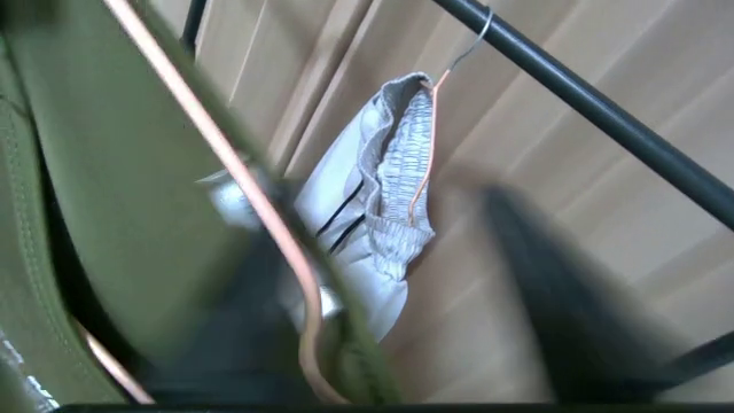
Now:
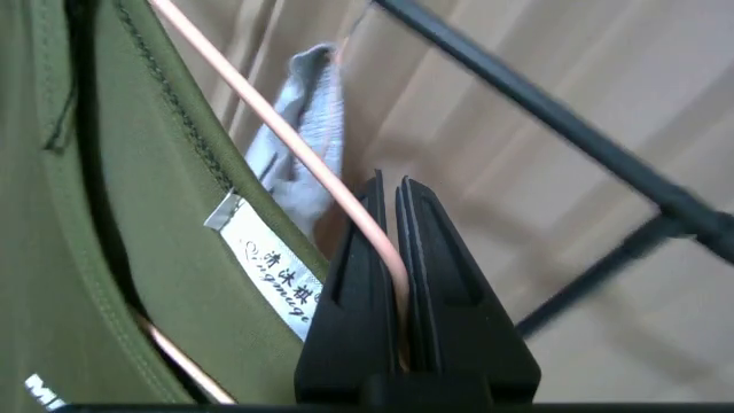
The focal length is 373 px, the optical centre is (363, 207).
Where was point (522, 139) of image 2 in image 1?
[620, 173]
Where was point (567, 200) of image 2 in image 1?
[668, 242]
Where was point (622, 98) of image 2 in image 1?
out of view
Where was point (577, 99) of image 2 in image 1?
[693, 133]
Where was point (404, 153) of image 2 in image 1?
[482, 178]
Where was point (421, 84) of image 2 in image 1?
[509, 109]
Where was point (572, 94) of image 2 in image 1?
[688, 128]
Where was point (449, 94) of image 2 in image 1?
[539, 121]
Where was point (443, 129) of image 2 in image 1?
[529, 156]
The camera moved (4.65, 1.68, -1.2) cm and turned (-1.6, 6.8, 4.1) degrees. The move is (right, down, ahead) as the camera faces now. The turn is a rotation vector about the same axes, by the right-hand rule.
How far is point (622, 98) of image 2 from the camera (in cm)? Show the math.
Same point in image 1: out of view, so can't triangulate
Depth by eye ≈ 46.1 cm
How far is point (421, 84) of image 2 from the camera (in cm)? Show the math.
Same point in image 1: (509, 109)
Lens distortion: small
Without the rotation = (509, 109) rotated by (1.6, -6.8, -4.1) degrees = (454, 93)
Shift in x = 454 - 421 = 33 px
Pixels from centre = 454 - 363 = 91 px
Depth = (focal length * move right - pixels from centre * move ahead) / shift = (373 * 4.65 - 91 * (-1.2)) / 33 = (1734.45 - (-109.2)) / 33 = 1843.65 / 33 = 55.9 cm
